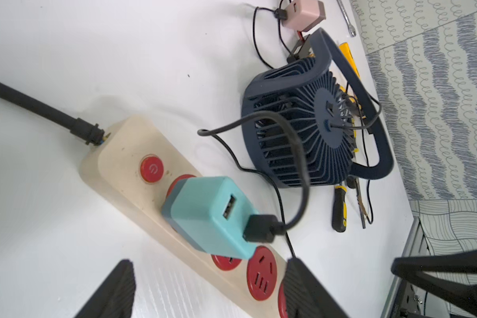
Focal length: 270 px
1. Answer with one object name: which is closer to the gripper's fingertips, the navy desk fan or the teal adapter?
teal adapter
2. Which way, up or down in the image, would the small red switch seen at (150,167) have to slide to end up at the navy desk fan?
up
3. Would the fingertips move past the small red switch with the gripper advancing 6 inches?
yes
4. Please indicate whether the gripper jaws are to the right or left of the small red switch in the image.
right
